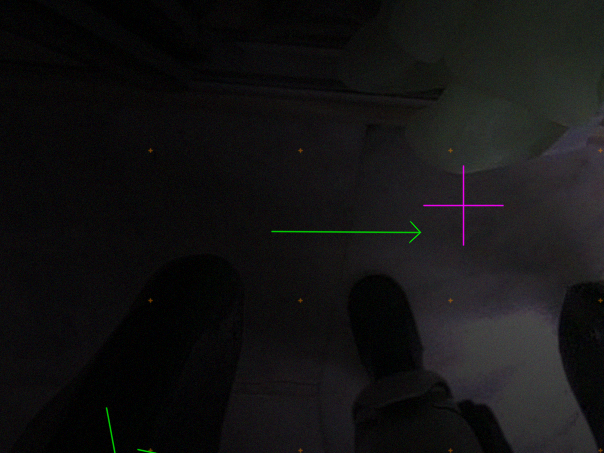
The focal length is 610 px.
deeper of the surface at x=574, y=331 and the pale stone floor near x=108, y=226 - The pale stone floor near x=108, y=226.
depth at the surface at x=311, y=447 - 0.672 metres.
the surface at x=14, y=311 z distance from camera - 0.707 metres.
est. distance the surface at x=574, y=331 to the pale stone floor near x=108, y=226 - 0.635 metres.
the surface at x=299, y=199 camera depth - 0.641 metres.
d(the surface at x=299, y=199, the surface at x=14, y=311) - 0.347 metres.
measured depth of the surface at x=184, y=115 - 0.653 metres.
